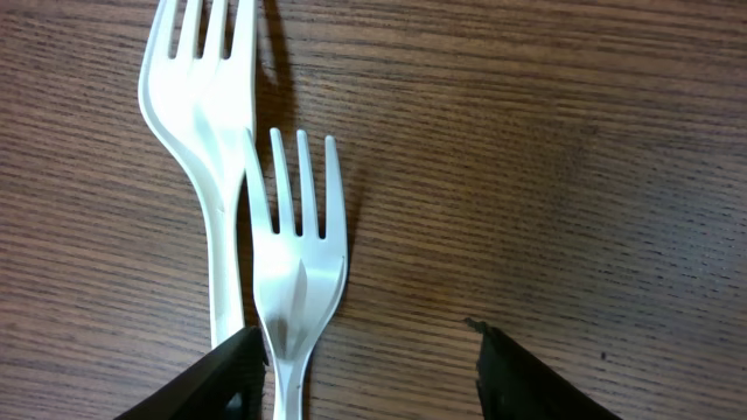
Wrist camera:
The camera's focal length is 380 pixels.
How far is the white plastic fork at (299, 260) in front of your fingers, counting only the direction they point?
That'd be 1.8 cm.
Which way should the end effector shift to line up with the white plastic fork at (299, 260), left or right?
Looks like left.
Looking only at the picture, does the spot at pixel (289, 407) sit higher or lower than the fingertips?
The spot at pixel (289, 407) is lower in the picture.
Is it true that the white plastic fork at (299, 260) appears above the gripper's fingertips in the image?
Yes.
